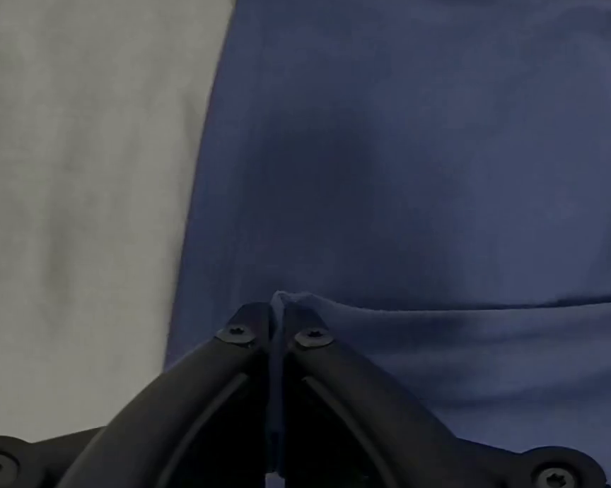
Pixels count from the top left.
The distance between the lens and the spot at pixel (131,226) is 14.1 centimetres.
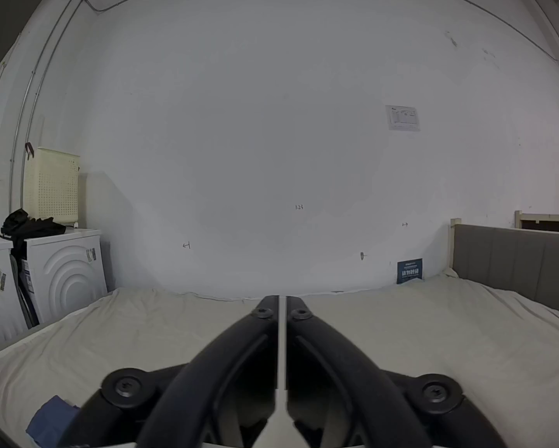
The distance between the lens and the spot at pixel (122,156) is 118.2 centimetres.
